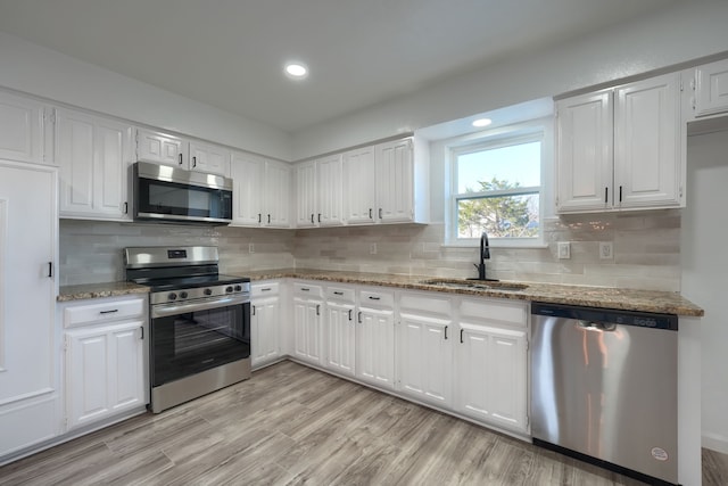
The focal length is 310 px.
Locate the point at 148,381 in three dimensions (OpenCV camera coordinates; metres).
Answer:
(-1.66, 1.07, 2.43)

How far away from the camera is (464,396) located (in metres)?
2.30

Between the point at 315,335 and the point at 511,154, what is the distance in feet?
8.41

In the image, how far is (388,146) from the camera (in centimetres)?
314

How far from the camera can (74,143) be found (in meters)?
2.39

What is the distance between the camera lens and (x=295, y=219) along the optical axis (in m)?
4.00

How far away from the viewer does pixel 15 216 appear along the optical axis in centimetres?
187

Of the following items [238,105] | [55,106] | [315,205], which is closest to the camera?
[55,106]

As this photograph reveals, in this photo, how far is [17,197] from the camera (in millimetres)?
1879

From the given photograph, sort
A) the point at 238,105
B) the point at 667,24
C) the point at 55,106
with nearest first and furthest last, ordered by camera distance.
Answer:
the point at 667,24
the point at 55,106
the point at 238,105

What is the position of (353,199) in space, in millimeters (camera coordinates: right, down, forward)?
(-117, -469, 3416)

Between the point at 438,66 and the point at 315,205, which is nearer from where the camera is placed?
the point at 438,66

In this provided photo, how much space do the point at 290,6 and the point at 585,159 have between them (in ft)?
6.94

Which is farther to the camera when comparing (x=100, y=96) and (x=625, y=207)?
(x=100, y=96)

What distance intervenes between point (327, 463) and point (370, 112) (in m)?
2.98

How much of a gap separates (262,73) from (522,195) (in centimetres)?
244

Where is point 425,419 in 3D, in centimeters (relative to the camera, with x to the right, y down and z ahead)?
(47, 133, 238)

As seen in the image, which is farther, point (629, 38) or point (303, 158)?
point (303, 158)

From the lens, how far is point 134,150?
2.70 m

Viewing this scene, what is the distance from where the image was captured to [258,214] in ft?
12.0

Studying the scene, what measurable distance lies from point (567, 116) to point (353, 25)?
158cm

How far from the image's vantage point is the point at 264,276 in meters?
3.29

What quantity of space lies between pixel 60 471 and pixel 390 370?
2.18 metres
